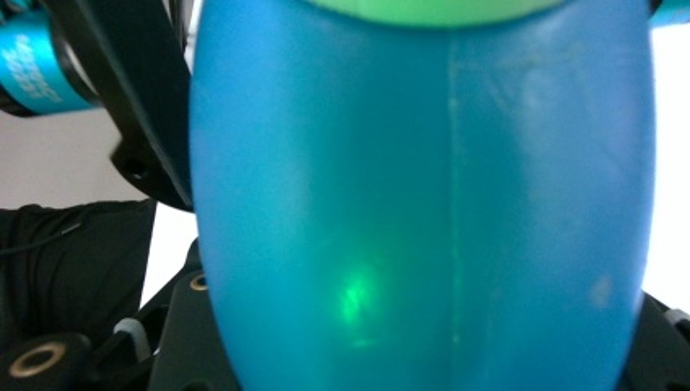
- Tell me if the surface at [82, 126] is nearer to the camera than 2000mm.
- Yes.
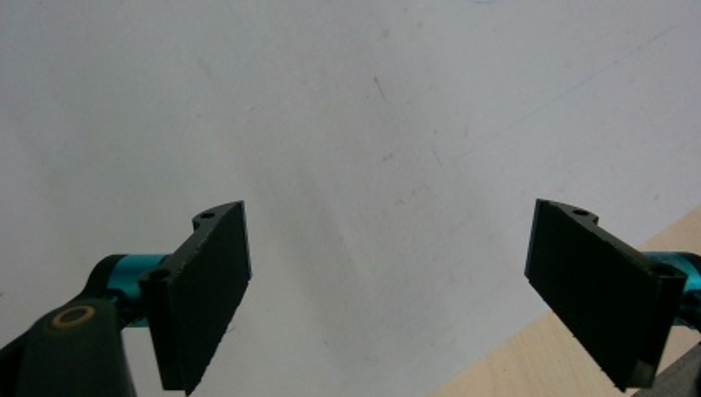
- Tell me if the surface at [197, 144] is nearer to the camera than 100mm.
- No.
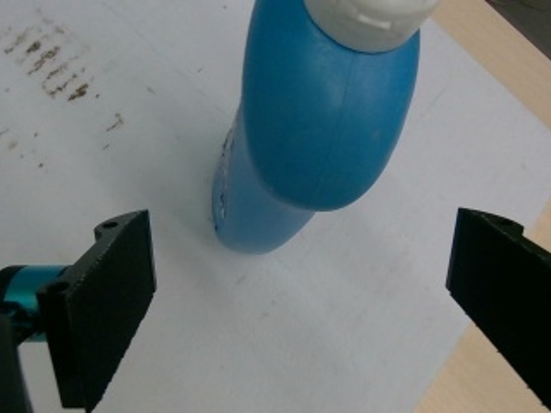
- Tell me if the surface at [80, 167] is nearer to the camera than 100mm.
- No.
